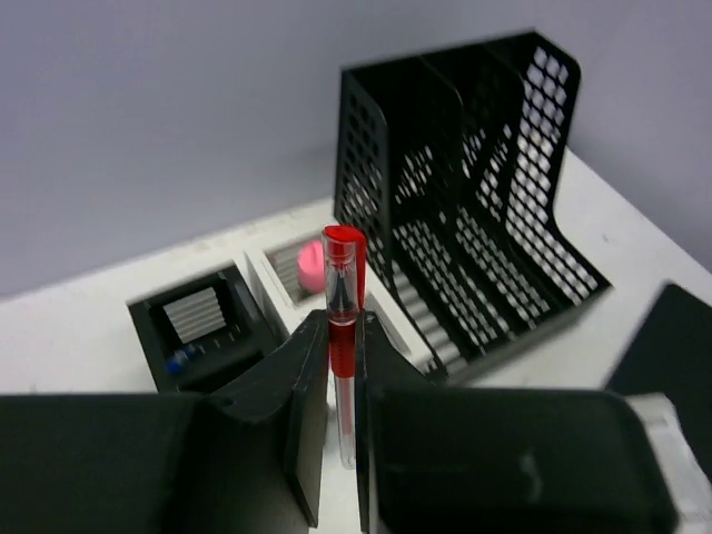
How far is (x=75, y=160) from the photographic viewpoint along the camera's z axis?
44.6cm

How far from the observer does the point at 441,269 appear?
0.61m

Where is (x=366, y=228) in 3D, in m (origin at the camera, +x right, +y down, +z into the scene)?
(0.008, -0.049, 0.480)

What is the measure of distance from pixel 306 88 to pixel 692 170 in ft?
2.02

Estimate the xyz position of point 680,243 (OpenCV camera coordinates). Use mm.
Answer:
(542, -50, 725)

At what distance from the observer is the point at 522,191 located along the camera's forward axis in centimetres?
60.4

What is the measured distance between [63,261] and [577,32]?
0.80m

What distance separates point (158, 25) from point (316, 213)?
1.052 ft

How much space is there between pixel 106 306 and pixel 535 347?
0.54m

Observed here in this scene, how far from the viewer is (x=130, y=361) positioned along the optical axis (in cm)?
49.9

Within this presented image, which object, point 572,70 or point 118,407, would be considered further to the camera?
point 572,70

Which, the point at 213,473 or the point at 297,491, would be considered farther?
the point at 297,491

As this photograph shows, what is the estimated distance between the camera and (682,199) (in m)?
0.70

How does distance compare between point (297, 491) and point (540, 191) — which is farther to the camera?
point (540, 191)

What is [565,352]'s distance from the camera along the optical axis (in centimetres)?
55.5

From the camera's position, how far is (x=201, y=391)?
0.38 metres

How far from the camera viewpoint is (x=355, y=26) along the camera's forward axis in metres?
0.48

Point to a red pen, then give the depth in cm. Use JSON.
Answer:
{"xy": [344, 277], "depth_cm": 12.6}
